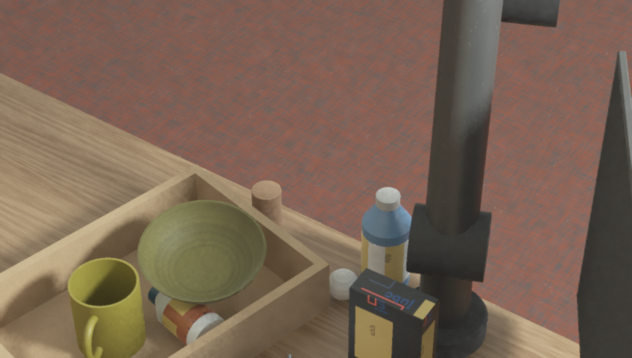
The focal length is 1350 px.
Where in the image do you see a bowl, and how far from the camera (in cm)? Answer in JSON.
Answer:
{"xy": [202, 251], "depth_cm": 168.5}

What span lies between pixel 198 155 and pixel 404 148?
476mm

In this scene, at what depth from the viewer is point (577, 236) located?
2898 mm

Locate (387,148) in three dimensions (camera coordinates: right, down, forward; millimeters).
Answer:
(167, -70, 3129)

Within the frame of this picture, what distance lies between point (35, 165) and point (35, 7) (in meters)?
1.769

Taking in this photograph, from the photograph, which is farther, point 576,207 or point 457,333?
point 576,207

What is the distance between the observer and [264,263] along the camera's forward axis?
1.749m

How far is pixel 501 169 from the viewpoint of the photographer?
10.071 feet

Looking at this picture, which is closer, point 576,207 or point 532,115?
point 576,207

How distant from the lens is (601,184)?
143.3 cm

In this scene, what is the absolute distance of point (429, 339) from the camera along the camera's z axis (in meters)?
1.489

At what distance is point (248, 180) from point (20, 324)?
1.397 meters

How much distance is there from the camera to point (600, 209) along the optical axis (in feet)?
4.698

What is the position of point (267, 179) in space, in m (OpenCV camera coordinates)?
(-0.110, 0.001, 3.049)

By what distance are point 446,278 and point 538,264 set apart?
130.8 centimetres

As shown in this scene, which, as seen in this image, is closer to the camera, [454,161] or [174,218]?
[454,161]

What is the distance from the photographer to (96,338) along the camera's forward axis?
5.247ft

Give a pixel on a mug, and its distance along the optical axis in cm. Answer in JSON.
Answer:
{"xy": [108, 322], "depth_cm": 158.2}

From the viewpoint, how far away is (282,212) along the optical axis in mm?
1836
